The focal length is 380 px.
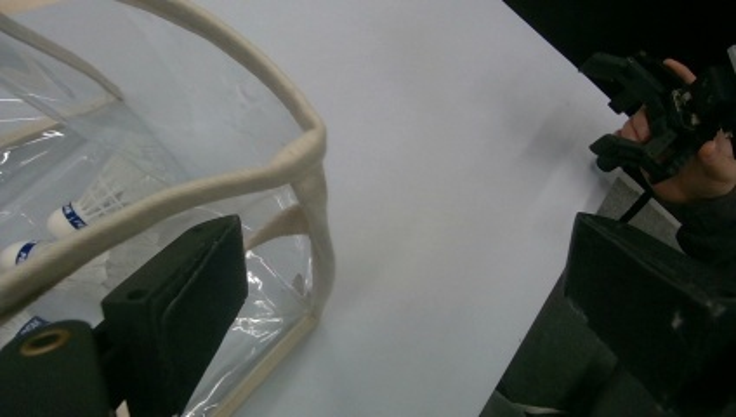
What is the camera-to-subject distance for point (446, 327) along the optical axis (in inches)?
12.75

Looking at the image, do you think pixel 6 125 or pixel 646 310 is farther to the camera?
pixel 6 125

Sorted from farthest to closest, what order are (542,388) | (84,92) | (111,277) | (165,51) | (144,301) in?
1. (542,388)
2. (165,51)
3. (84,92)
4. (111,277)
5. (144,301)

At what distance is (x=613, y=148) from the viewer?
1.117ft

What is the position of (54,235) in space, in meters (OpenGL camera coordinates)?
(-0.200, -0.017, -0.238)

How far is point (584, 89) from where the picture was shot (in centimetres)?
53.5

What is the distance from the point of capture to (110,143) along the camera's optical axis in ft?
0.96

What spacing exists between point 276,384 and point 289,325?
41 millimetres

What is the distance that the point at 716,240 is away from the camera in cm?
41.9

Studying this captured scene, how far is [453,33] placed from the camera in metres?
0.49

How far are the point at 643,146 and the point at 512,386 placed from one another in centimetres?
34.7

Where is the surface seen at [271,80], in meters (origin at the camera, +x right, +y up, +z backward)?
(-0.029, 0.038, -0.111)

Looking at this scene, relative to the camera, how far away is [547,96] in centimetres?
50.4

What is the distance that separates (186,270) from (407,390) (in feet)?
0.87

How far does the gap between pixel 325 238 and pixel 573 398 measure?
1.638 feet

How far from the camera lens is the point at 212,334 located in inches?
3.07

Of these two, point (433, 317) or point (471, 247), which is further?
point (471, 247)
